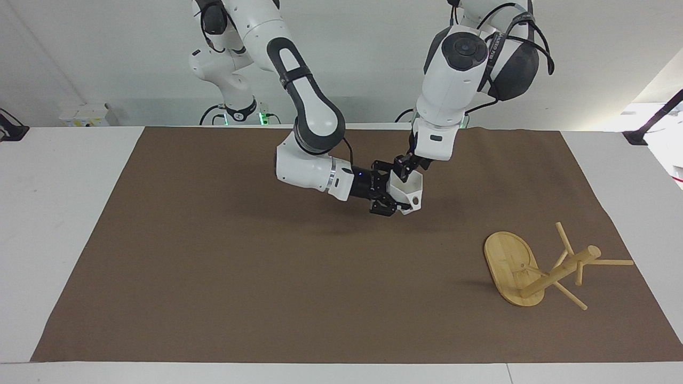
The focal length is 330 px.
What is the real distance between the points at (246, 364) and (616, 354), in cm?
90.2
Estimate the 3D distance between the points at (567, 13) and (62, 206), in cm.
217.9
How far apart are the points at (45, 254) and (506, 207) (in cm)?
136.8
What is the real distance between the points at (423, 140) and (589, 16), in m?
1.60
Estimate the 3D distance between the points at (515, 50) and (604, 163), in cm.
92.7
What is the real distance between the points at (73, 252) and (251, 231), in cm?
49.4
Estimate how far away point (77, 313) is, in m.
0.83
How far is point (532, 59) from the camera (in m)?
0.53
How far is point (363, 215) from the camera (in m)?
1.02
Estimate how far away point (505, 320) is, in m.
0.84
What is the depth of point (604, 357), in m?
0.80
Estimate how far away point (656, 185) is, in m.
1.13
